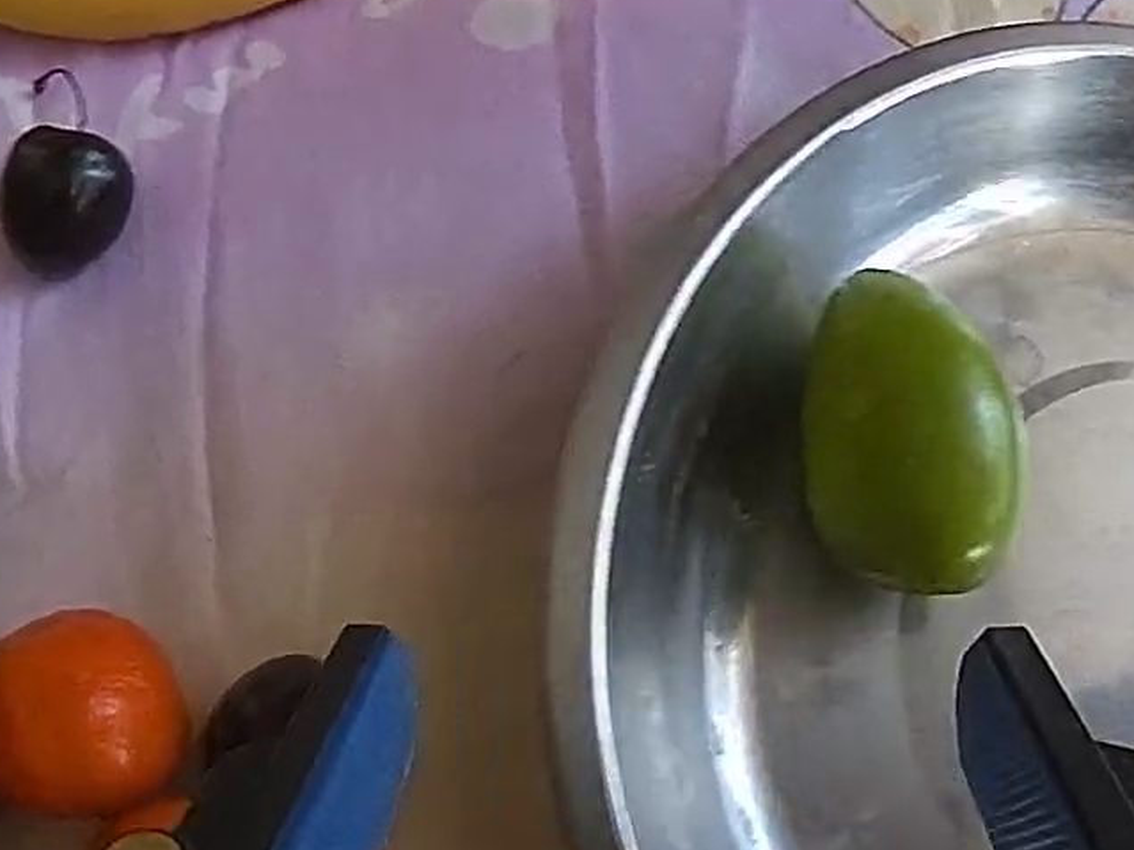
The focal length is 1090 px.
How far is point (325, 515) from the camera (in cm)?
17.9
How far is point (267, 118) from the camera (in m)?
0.207
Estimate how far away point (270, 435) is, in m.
0.183
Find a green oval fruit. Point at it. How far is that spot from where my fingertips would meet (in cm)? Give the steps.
Where the fingertips would meet: at (676, 654), depth ≈ 13.1 cm
Green oval fruit: at (914, 442), depth ≈ 16.2 cm
Forward = object depth - fingertip depth = 16.2 - 13.1 = 3.1 cm
Right of the fingertips ≈ 3.6 cm
Down from the fingertips ≈ -2.4 cm
Distance = sqrt(forward^2 + right^2 + down^2) = sqrt(3.1^2 + 3.6^2 + (-2.4)^2) = 5.3 cm
